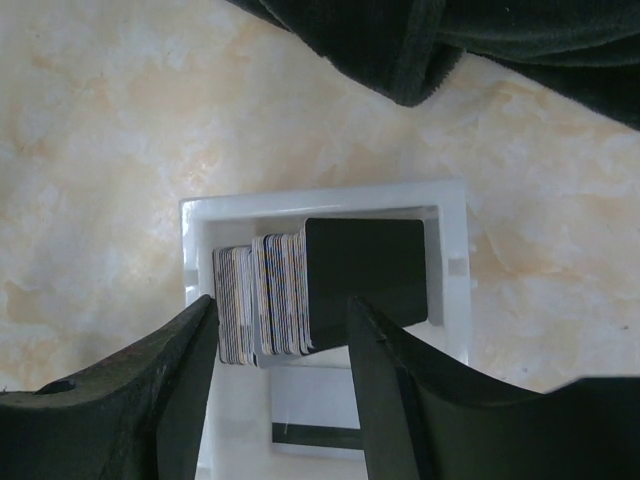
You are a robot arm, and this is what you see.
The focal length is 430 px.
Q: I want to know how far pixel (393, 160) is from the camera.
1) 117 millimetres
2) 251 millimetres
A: 2)
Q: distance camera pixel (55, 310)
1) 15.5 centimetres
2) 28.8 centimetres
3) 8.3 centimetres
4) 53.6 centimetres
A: 2)
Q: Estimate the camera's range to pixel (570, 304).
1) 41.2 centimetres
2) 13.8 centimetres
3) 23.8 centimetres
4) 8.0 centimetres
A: 3)
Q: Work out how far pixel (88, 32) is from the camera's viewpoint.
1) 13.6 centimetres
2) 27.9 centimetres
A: 2)
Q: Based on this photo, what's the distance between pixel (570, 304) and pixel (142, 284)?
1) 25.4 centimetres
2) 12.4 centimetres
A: 1)
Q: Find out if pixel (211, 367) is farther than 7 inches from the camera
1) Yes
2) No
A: 2)
